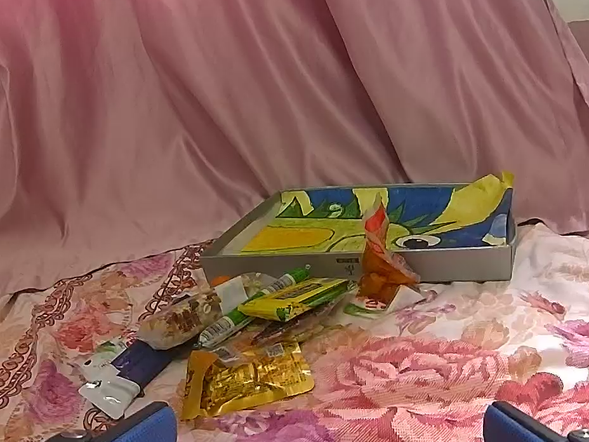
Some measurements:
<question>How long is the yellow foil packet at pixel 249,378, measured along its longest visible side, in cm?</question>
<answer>That's around 9.8 centimetres.</answer>
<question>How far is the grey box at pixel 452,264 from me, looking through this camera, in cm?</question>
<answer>I'd say 45.3 centimetres.</answer>
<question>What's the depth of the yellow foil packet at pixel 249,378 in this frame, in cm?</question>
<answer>35.8 centimetres.</answer>
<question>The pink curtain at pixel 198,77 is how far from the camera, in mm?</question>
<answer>644 millimetres.</answer>
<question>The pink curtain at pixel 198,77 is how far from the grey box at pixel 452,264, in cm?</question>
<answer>I get 47.5 centimetres.</answer>
